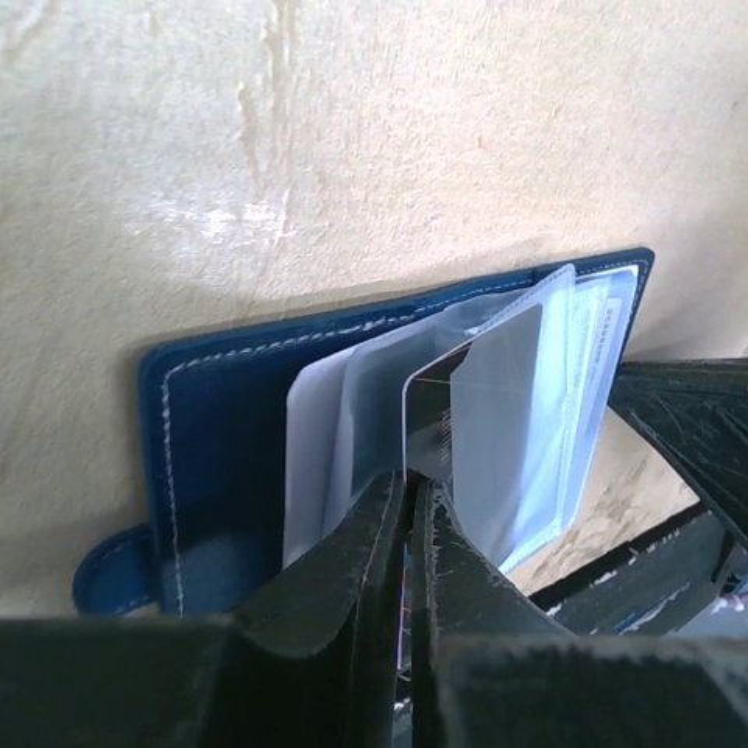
> How far must the end effector move forward until its tips are level with the dark card at (437, 412)? Tell me briefly.
0.8 in forward.
> What's the sideways correction so the jaws line up with the dark card at (437, 412)? Answer in a sentence.
My estimate is 0.2 in right.
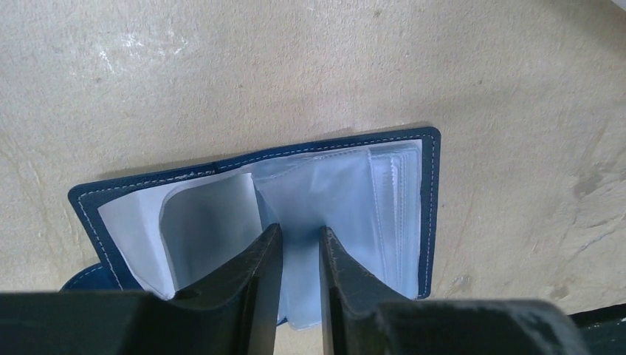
> What's the sideways correction so the jaws line up with the card holder at (214, 214)? Answer in a sentence.
My estimate is 1.5 in left.
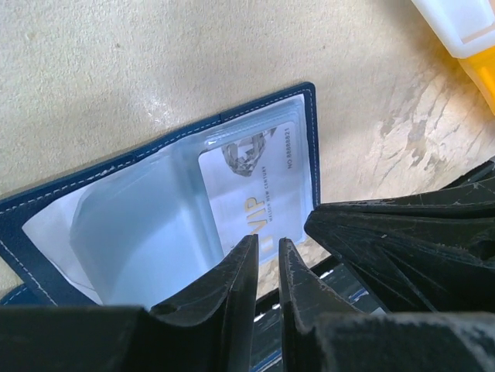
> What's the sideways correction so the jaws line up with the white credit card at (254, 186)? Answer in a sentence.
My estimate is 0.3 in left.
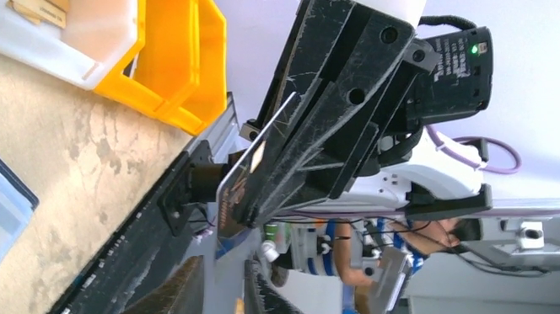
> What's the sideways correction so the jaws line up with the credit card at (239, 188)? Answer in a sentence.
My estimate is 0.3 in right.
